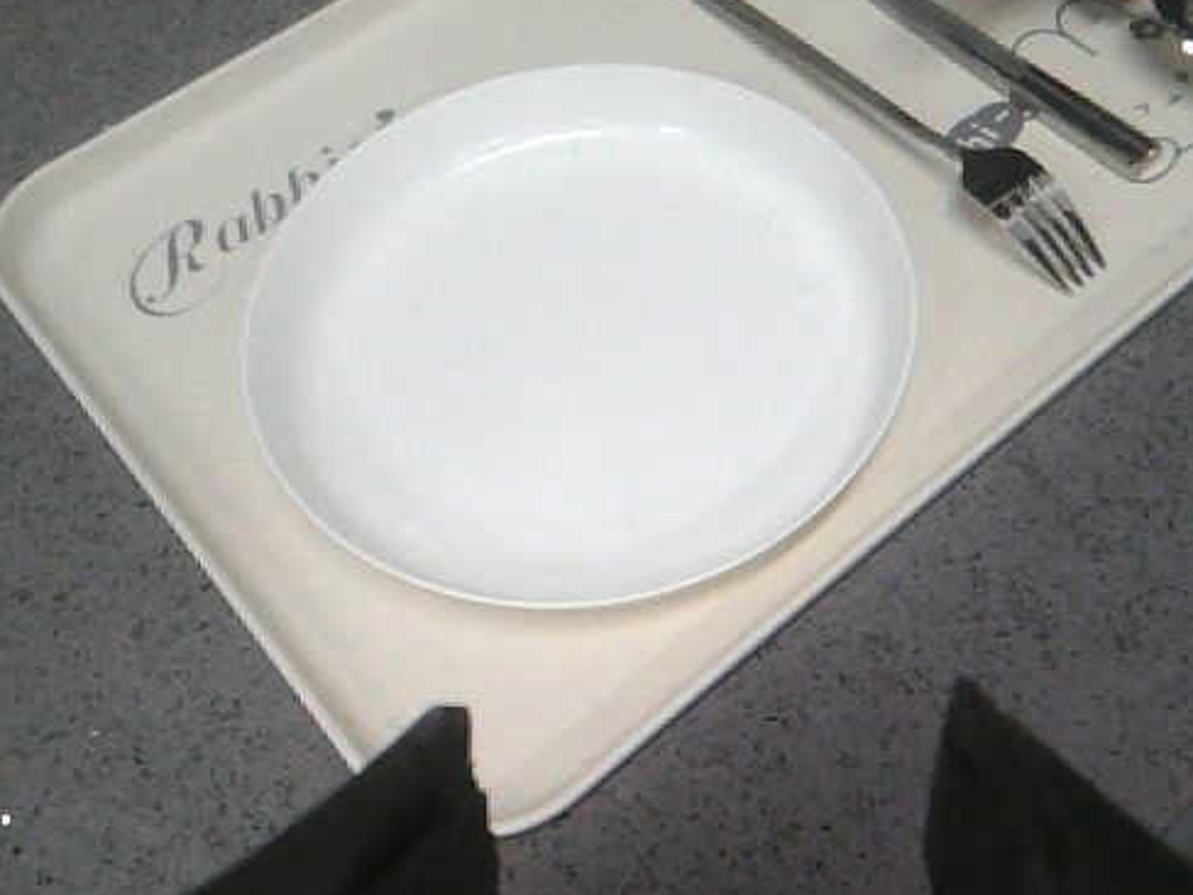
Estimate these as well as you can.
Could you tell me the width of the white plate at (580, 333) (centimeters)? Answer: Roughly 18.2 cm.
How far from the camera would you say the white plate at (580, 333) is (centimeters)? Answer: Somewhere near 34.7 cm.
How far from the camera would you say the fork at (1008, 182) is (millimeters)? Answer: I'd say 348 mm.
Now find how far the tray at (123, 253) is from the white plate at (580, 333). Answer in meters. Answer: Looks like 0.148 m.
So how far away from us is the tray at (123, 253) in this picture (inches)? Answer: Around 14.6 in.
